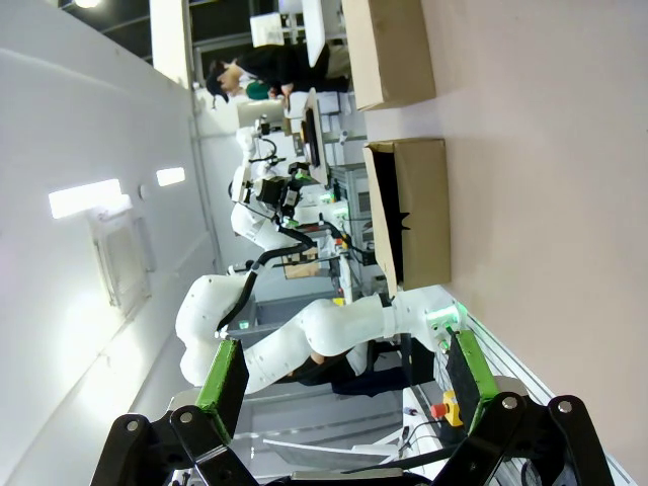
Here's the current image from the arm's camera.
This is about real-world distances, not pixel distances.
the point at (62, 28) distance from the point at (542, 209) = 300 centimetres
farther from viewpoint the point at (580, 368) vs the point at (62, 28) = The point at (62, 28)
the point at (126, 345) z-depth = 255 centimetres
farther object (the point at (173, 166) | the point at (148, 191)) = The point at (173, 166)
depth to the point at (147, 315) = 304 centimetres
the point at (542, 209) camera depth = 33 centimetres
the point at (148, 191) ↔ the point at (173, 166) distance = 98 centimetres
